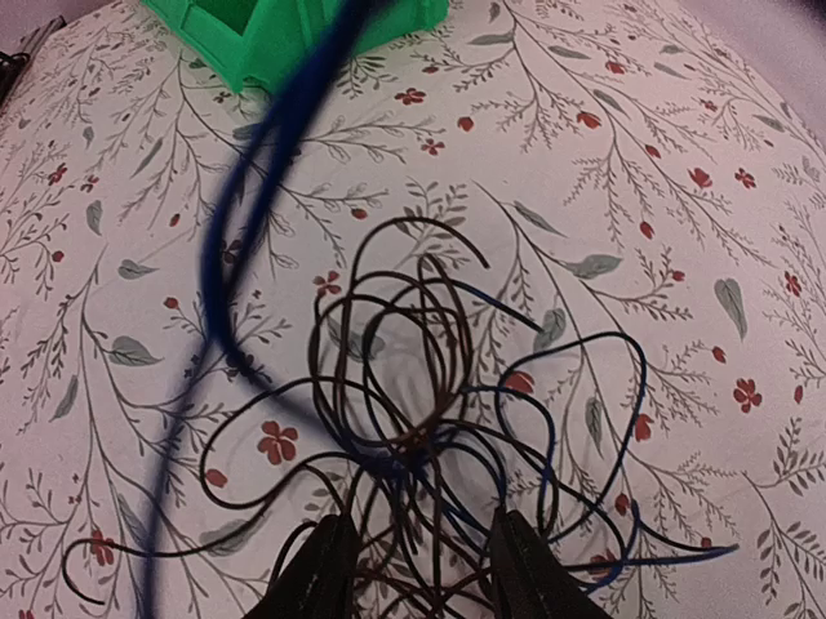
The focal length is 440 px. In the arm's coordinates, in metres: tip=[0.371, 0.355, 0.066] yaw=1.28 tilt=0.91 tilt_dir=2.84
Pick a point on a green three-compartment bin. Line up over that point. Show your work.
Green three-compartment bin: at (253, 41)
Where the gripper would land: (419, 526)
Offset right in the image ≈ -0.083 m
Offset up in the image ≈ 0.217 m
Image right, in the arm's axes = (cos(yaw), sin(yaw)) = (cos(1.28), sin(1.28)) = (0.287, 0.958)
Image up, in the arm's axes = (-sin(yaw), cos(yaw)) = (-0.958, 0.287)
Move = offset right × image right + offset up × image up = -0.083 × (0.287, 0.958) + 0.217 × (-0.958, 0.287) = (-0.232, -0.017) m
New position = tip + move = (0.371, 0.355) + (-0.232, -0.017) = (0.139, 0.338) m
Distance to move = √((-0.232)² + (-0.017)²) = 0.233 m
Already lined up (within 0.02 m)? 0.233 ≥ 0.02, so no
